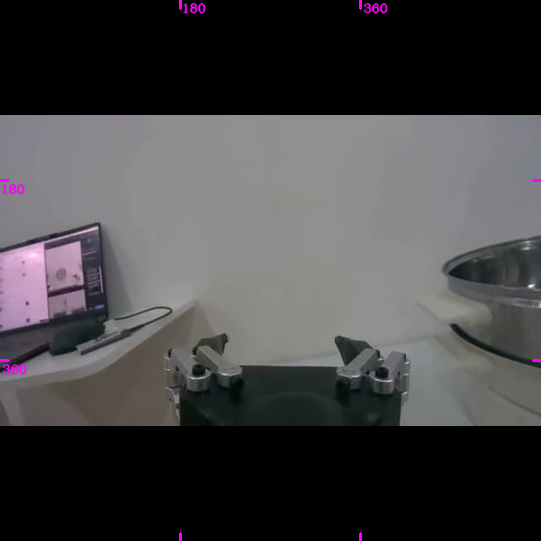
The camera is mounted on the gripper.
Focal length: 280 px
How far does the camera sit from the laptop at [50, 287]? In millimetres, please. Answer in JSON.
{"estimate_mm": 765}
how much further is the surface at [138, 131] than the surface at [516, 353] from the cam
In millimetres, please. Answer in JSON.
{"estimate_mm": 448}
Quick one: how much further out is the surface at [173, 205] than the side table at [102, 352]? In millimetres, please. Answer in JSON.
{"estimate_mm": 284}
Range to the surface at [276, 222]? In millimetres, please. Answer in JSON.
{"estimate_mm": 676}
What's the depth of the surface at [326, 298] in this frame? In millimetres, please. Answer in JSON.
{"estimate_mm": 670}
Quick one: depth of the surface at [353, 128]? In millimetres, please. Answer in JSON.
{"estimate_mm": 617}
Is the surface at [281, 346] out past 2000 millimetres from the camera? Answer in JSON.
{"estimate": false}
